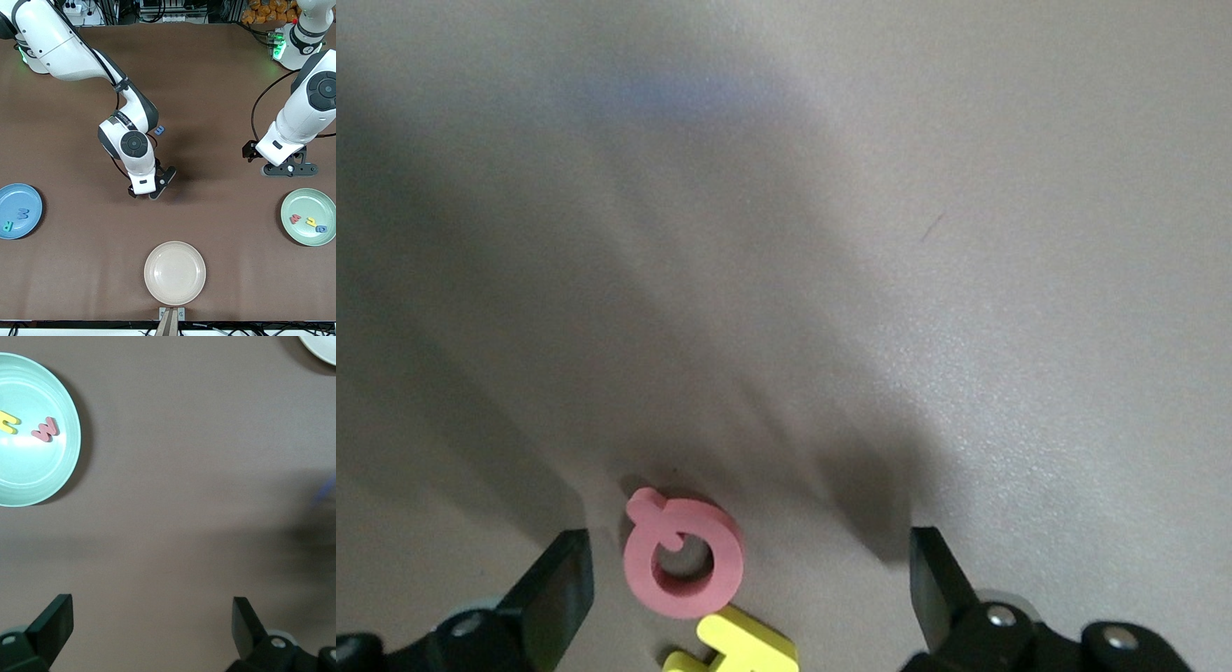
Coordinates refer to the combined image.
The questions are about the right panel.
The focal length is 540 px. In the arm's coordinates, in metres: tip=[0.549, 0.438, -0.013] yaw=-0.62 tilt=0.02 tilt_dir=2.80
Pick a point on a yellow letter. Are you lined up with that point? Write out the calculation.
Yellow letter: pixel (735, 647)
Where the gripper would land: (751, 535)
Offset right in the picture ≈ -0.003 m
Offset up in the picture ≈ -0.025 m
Picture right, in the arm's axes = (cos(yaw), sin(yaw)) = (cos(-0.62), sin(-0.62)) = (0.814, -0.581)
Picture up, in the arm's axes = (-sin(yaw), cos(yaw)) = (0.581, 0.814)
Move = offset right * picture right + offset up * picture up = -0.003 * (0.814, -0.581) + (-0.025) * (0.581, 0.814) = (-0.017, -0.019) m
Target = tip + move = (0.549, 0.438) + (-0.017, -0.019) = (0.532, 0.419) m
Length of the move = sqrt((-0.017)^2 + (-0.019)^2) = 0.025 m
Lined up (within 0.02 m)? 0.025 >= 0.02, so no
